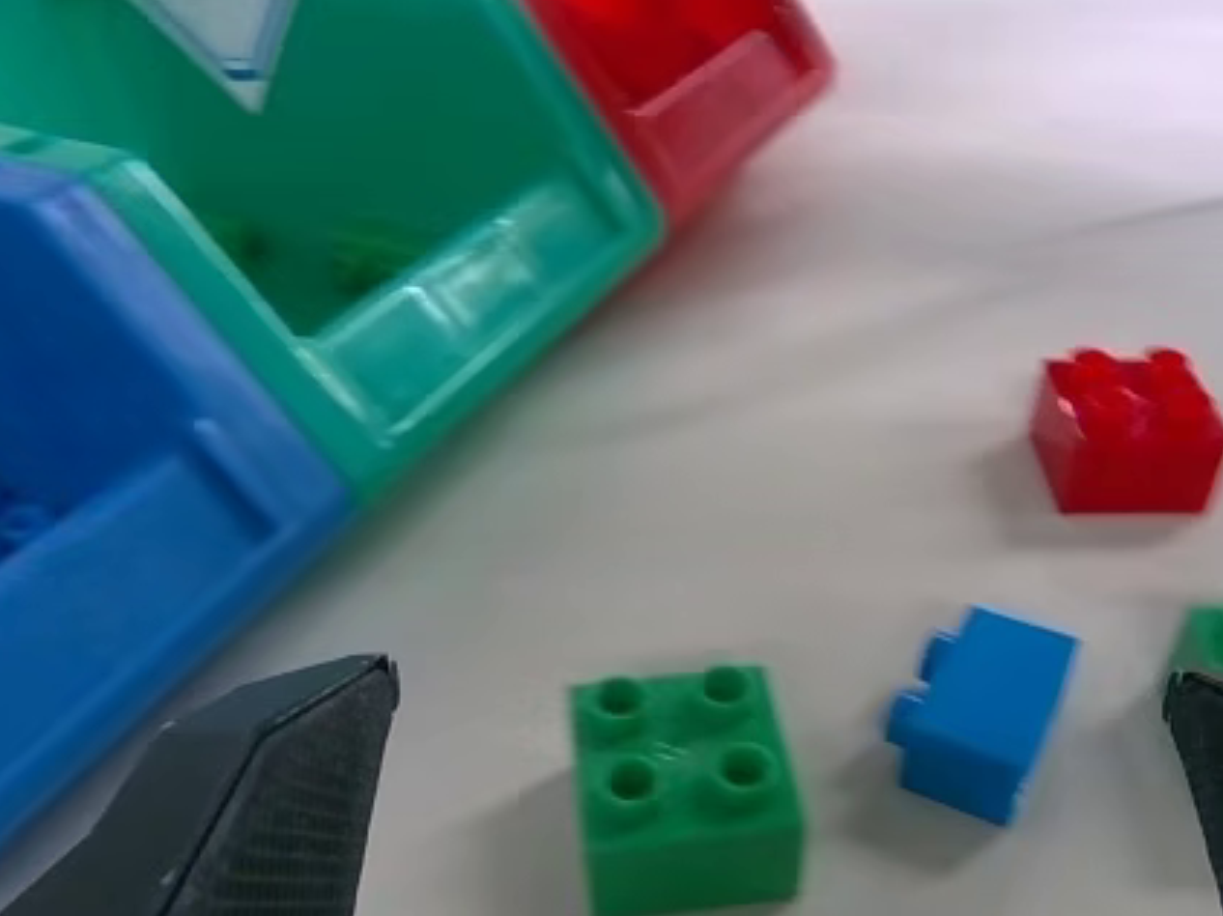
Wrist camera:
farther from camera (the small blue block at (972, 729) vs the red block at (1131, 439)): the red block
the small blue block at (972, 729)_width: 2 cm
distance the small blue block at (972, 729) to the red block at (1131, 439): 9 cm
